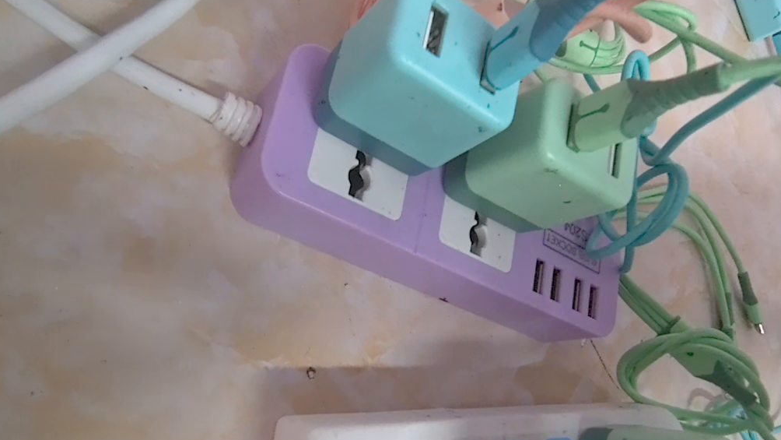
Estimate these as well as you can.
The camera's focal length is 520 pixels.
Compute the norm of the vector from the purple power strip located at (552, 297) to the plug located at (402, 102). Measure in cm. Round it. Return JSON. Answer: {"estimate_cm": 11}
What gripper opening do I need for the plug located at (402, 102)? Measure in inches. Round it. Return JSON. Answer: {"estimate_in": 2}
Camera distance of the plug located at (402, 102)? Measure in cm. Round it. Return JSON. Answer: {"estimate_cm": 13}
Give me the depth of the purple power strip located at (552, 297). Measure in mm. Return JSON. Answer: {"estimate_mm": 207}
